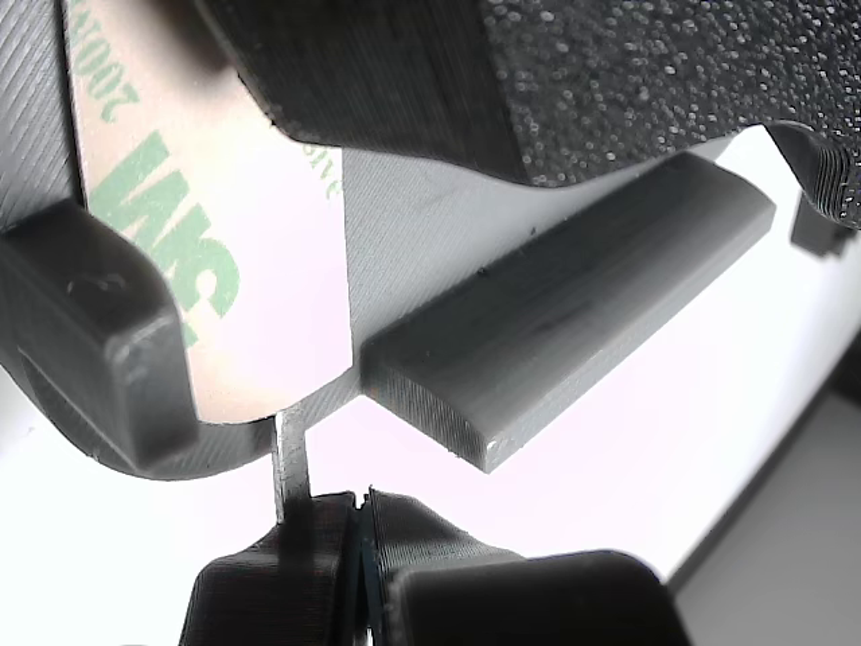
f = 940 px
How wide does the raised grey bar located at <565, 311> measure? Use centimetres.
2.3
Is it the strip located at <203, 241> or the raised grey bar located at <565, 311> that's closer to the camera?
strip
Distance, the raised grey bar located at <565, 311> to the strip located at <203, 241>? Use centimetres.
5.8
